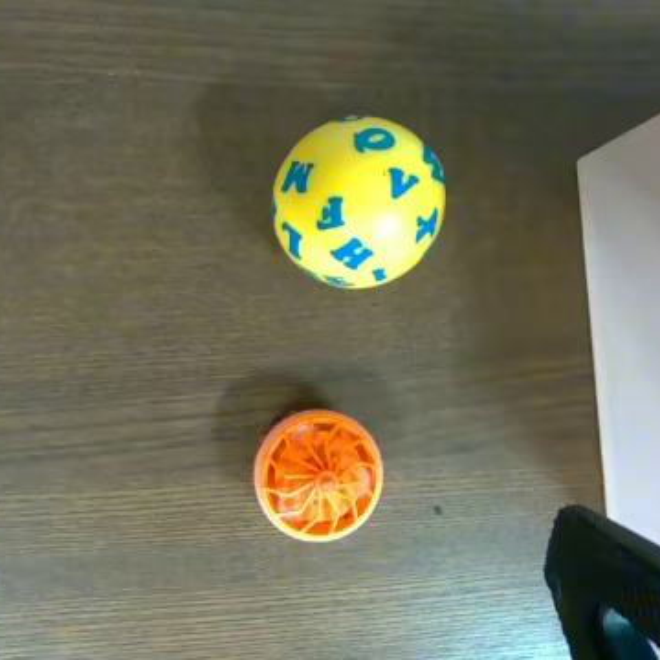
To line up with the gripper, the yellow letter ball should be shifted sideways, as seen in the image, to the left.
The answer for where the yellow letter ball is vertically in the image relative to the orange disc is up.
